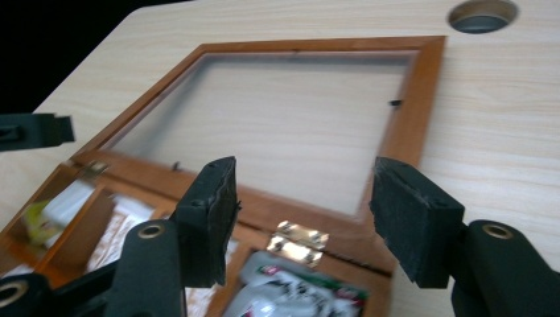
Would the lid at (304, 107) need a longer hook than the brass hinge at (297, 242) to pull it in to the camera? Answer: yes
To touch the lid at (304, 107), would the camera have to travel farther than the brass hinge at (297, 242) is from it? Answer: yes
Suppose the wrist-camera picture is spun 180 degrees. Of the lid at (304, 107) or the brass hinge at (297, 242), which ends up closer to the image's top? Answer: the brass hinge
